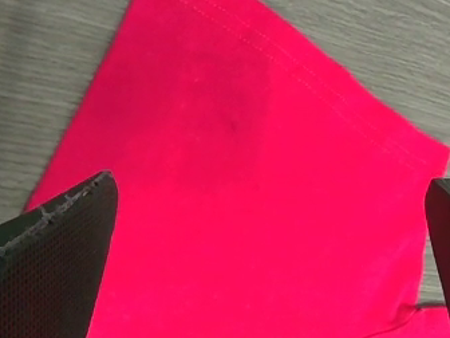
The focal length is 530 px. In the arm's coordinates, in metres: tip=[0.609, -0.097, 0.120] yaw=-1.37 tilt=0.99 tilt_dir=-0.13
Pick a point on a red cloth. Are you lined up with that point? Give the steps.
Red cloth: at (257, 315)
Spot straight below the gripper: (181, 169)
Offset right in the image ≈ 0.039 m
Offset up in the image ≈ -0.071 m
Image right, in the arm's axes = (cos(yaw), sin(yaw)) = (cos(-1.37), sin(-1.37)) = (0.199, -0.980)
Image up, in the arm's axes = (-sin(yaw), cos(yaw)) = (0.980, 0.199)
Move = offset right · image right + offset up · image up = 0.039 · (0.199, -0.980) + (-0.071) · (0.980, 0.199) = (-0.062, -0.052) m
Goal = tip + move = (0.609, -0.097) + (-0.062, -0.052) = (0.547, -0.149) m
Length of the move = √((-0.062)² + (-0.052)²) = 0.081 m
Lined up (within 0.02 m)? 0.081 ≥ 0.02, so no
